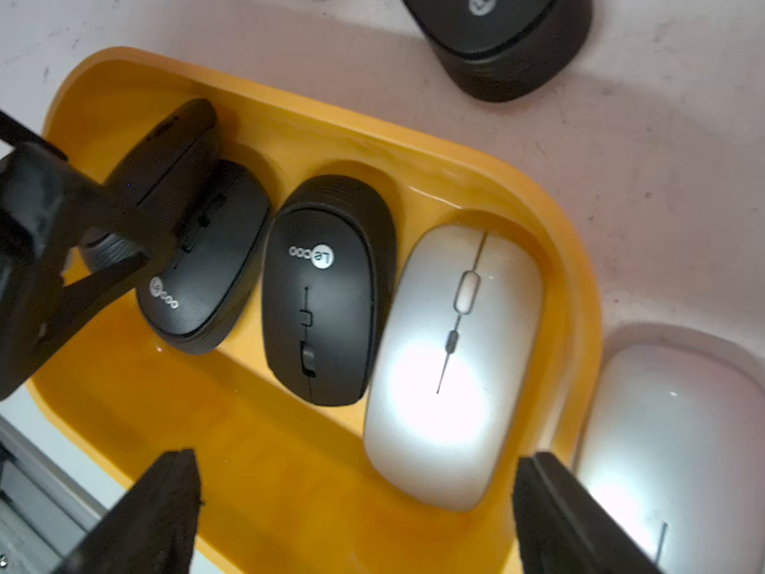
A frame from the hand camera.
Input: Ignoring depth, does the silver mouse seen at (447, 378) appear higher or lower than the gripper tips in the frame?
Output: In the frame, the silver mouse seen at (447, 378) appears higher than the gripper tips.
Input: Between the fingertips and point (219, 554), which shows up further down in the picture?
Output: Point (219, 554) is further down in the picture.
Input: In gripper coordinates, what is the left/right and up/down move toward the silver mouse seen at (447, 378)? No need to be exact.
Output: Go 3 cm right and 4 cm down.
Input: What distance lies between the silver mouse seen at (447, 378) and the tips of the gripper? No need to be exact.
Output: 9 cm away.
